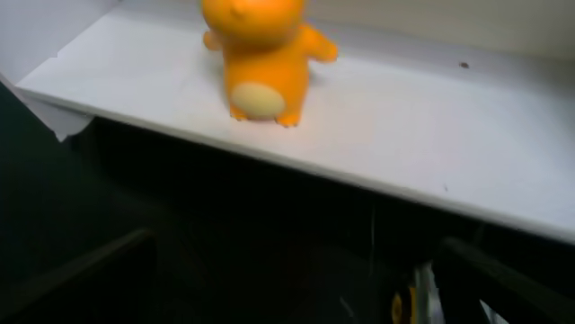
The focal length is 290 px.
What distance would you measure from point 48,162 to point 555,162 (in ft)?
1.650

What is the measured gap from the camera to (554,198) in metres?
0.202

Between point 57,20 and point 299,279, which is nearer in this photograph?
point 299,279

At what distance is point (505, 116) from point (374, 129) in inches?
4.50

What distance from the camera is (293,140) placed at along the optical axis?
236mm

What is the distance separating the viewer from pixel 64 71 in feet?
0.974

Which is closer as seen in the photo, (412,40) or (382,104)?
(382,104)

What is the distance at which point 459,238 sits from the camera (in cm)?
27.8

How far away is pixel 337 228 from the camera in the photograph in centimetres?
28.8

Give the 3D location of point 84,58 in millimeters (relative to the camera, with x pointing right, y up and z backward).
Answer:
(-211, 112, -309)

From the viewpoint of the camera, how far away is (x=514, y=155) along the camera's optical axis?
8.76 inches

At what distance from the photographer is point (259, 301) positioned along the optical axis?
0.819ft

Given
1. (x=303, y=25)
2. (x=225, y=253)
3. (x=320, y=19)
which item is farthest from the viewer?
(x=320, y=19)

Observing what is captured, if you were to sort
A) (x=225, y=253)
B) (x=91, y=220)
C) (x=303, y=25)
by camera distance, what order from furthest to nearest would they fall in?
(x=91, y=220)
(x=225, y=253)
(x=303, y=25)

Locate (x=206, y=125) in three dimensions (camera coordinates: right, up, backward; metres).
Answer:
(-0.064, 0.032, -0.249)

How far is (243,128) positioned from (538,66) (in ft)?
0.955

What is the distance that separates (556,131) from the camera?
23.5 centimetres

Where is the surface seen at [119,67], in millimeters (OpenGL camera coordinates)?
(-166, 99, -298)

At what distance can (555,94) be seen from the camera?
25.9 cm

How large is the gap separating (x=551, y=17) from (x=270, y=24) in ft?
0.899

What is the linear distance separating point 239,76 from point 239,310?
0.623 feet

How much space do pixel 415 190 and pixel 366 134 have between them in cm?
5.8

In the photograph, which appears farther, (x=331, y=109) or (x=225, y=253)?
(x=225, y=253)
